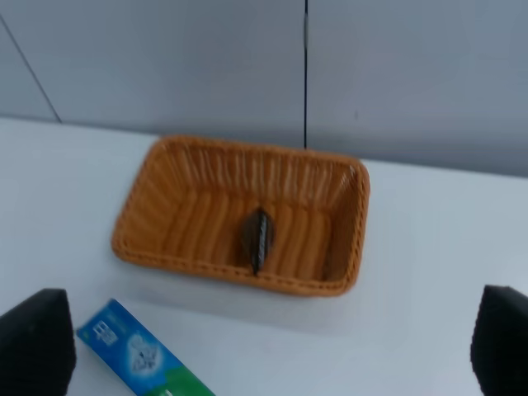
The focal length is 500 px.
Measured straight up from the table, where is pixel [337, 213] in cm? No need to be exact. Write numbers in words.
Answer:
Three centimetres.
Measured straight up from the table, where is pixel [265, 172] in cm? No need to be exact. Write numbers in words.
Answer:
Six centimetres.
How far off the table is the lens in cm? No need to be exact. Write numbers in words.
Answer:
Fifty-nine centimetres.
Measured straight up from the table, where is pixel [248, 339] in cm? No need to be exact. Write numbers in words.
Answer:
Zero centimetres.
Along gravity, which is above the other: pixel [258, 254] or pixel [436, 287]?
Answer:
Pixel [258, 254].
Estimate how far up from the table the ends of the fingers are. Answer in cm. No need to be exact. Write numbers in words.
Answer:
Forty-eight centimetres.
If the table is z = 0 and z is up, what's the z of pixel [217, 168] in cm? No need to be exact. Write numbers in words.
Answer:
Six centimetres.
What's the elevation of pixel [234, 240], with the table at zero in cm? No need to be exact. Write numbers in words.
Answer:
Two centimetres.
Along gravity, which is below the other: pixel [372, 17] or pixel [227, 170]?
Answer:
Pixel [227, 170].
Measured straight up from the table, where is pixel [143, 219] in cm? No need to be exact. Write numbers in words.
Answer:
Six centimetres.
